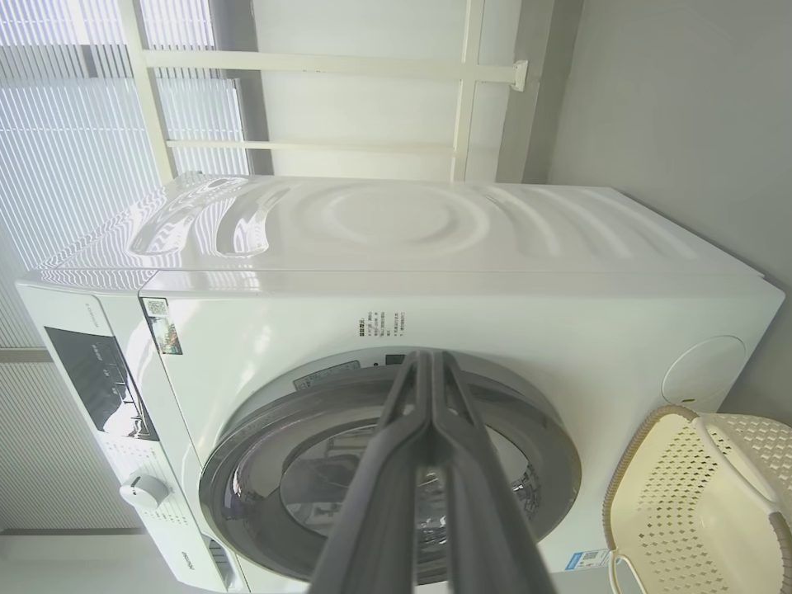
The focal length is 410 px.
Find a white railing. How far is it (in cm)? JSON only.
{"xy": [465, 71], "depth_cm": 112.4}
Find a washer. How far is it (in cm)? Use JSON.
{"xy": [234, 312], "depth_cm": 39.3}
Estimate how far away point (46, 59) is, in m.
1.157
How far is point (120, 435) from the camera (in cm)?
48.5
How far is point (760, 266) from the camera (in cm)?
50.5
